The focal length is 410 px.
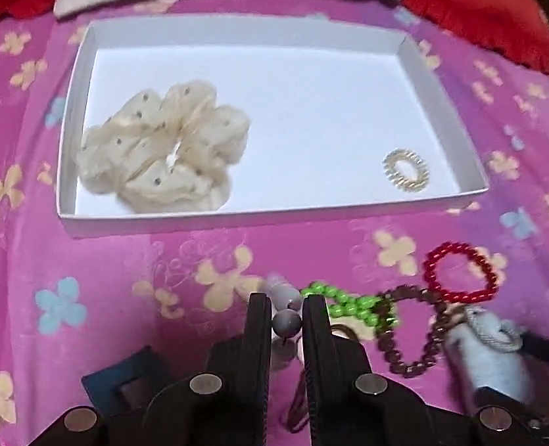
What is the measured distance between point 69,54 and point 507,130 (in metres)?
0.47

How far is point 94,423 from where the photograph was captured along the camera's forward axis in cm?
6.6

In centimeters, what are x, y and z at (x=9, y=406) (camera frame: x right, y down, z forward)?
(-16.8, 11.7, 19.7)

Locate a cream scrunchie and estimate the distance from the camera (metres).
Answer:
[164,147], 0.268 metres

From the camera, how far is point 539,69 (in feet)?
1.67

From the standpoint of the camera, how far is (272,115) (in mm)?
342

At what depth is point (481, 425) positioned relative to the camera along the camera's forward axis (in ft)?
0.21

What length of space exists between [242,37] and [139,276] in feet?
0.83

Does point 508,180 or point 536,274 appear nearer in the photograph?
point 536,274

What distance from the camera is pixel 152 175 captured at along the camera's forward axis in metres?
0.26

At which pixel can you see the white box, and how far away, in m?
[425,100], 0.386 m

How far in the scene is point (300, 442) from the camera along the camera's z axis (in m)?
0.23

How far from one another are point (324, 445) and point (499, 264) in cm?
31.5

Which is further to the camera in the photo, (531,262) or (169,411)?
(531,262)

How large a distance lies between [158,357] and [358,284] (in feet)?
0.48

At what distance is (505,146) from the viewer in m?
0.39

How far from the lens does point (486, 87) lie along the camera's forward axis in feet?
1.45

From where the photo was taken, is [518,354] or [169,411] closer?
[169,411]

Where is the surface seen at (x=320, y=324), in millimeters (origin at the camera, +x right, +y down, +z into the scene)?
(12, 27, 106)

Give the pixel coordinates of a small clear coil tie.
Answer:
(404, 168)
